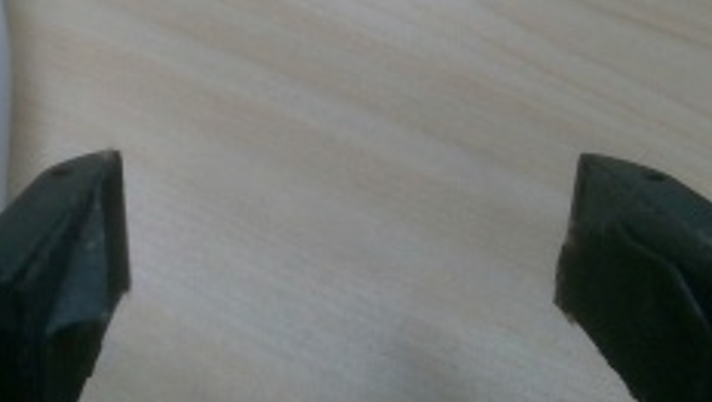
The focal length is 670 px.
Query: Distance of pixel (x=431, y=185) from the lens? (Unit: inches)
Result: 6.2 inches
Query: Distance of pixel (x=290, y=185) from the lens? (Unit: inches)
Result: 6.0 inches
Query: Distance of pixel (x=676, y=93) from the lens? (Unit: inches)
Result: 7.1 inches
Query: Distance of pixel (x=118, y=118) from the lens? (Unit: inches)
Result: 6.0 inches
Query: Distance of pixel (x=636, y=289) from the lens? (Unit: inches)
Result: 3.3 inches
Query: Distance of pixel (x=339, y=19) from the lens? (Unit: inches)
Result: 6.9 inches
